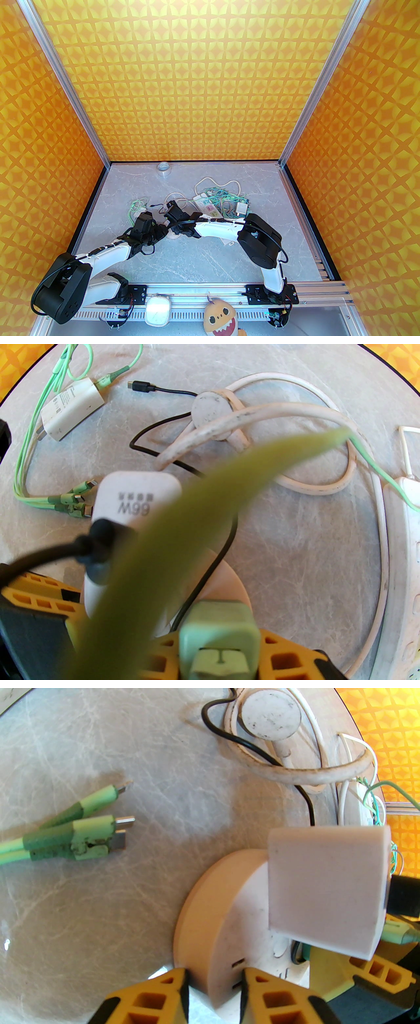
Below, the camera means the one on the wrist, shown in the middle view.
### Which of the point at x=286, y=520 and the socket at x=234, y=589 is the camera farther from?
point at x=286, y=520

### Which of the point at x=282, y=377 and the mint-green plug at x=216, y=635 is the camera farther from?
point at x=282, y=377

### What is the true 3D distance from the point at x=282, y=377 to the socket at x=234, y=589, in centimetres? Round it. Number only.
20

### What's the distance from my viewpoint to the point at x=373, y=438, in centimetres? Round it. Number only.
16

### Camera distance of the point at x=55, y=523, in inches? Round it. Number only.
6

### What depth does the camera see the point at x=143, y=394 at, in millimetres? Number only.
168

